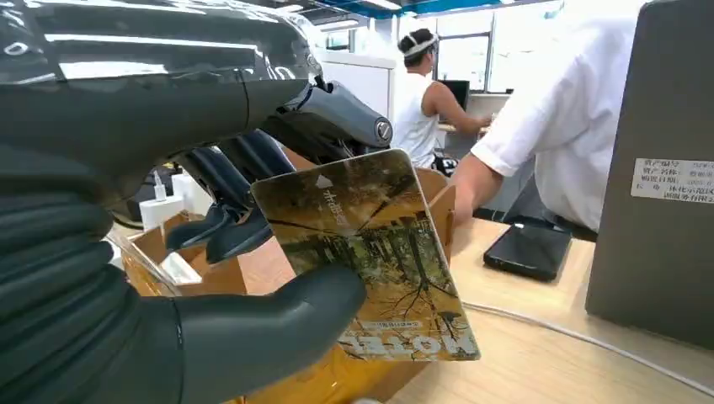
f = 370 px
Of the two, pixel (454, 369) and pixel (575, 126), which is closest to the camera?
Pixel (454, 369).

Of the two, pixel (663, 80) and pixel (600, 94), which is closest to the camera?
Pixel (663, 80).

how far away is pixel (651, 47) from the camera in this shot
24.8 cm.

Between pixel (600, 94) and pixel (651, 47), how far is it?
33.6 cm.

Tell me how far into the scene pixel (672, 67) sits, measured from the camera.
24.6 cm.

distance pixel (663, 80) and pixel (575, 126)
34.5 cm.

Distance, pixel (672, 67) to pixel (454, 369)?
26.8 cm.

